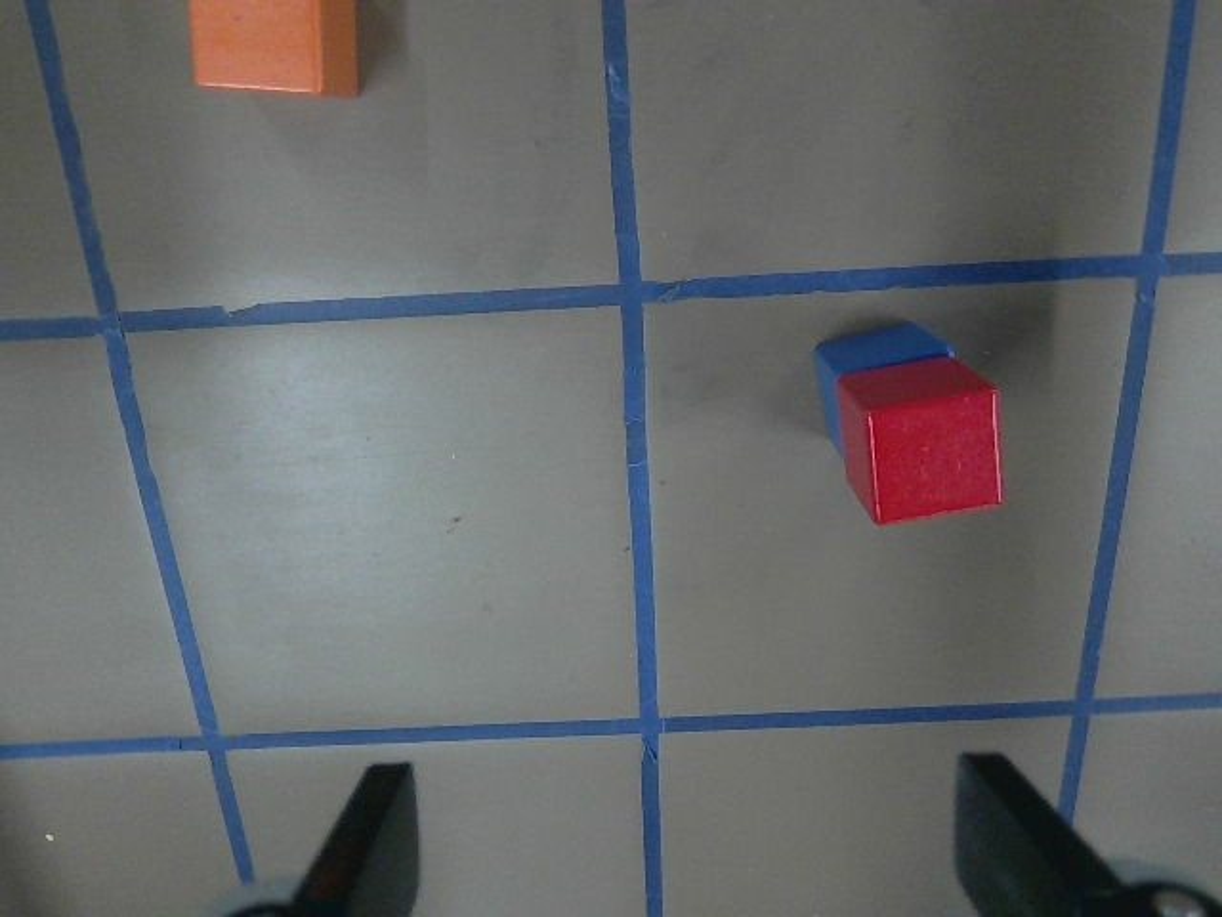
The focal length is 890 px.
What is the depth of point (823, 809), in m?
0.509
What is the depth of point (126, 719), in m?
0.492
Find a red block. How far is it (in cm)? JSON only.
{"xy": [923, 421], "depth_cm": 32.9}
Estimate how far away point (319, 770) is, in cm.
50.3
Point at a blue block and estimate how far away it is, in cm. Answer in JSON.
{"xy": [898, 344], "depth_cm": 38.7}
